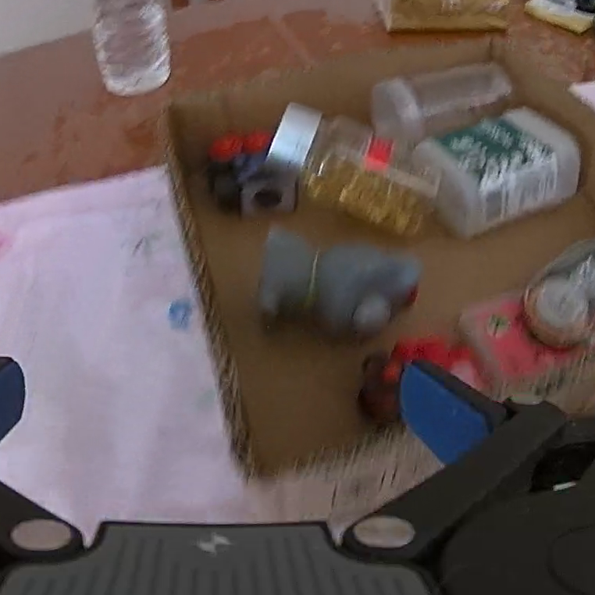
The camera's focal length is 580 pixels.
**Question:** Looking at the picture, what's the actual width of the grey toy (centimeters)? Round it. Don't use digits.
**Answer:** four centimetres

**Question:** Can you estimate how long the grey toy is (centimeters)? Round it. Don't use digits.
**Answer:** seven centimetres

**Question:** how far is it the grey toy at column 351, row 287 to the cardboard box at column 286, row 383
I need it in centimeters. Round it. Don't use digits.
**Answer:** six centimetres

